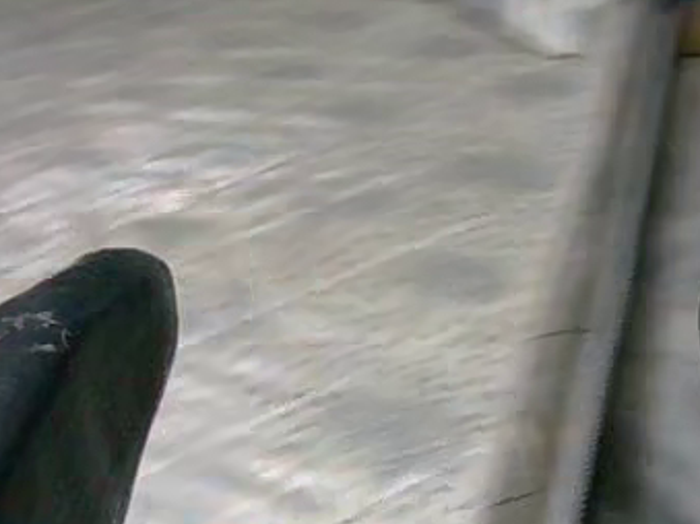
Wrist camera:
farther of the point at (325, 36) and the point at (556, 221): point at (325, 36)
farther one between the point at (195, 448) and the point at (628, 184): point at (628, 184)
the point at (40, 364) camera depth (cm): 7.0
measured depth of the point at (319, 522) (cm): 40.2
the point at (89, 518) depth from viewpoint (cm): 7.5
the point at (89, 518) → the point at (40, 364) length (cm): 1.6
